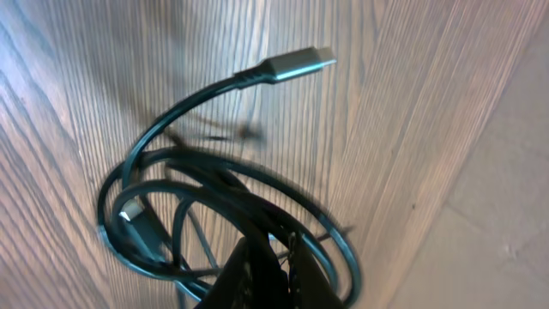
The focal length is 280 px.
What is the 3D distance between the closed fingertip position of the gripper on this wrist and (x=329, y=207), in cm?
31.4

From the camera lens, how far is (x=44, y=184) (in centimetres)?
24.4

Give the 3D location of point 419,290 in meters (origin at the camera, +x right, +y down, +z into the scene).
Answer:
(0.295, 0.279, 0.568)

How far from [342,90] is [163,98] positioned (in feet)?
0.60

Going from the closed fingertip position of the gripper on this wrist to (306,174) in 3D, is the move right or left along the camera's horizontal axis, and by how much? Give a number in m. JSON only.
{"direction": "right", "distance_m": 0.040}

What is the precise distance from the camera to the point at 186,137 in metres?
0.27

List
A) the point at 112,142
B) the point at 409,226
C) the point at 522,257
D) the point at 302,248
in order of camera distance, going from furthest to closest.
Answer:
the point at 409,226 → the point at 522,257 → the point at 112,142 → the point at 302,248

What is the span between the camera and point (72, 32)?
0.653ft

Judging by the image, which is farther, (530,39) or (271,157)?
(530,39)

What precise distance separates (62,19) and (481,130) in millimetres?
534

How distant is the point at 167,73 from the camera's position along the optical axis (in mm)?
235

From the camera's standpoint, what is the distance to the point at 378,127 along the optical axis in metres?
0.35

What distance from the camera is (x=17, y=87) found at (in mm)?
204

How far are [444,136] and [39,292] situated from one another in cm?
54.6

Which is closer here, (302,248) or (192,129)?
(302,248)

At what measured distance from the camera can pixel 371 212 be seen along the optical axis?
0.44 metres

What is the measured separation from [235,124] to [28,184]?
0.19 meters

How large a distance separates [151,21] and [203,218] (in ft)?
0.69

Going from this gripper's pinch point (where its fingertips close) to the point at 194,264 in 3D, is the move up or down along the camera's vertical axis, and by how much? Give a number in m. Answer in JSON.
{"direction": "down", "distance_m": 0.108}

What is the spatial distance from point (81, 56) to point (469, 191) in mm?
556

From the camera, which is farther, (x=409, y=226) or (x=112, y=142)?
(x=409, y=226)

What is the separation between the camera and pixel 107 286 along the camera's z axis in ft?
1.07

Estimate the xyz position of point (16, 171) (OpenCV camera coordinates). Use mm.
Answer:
(-217, 14, 232)

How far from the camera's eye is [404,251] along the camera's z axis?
0.54m

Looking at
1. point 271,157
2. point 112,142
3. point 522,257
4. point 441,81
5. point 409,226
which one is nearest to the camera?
point 112,142

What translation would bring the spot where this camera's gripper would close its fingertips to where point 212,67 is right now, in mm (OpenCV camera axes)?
(-55, -111, 150)

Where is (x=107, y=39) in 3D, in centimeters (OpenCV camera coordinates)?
(-12.7, -8.7, 20.9)
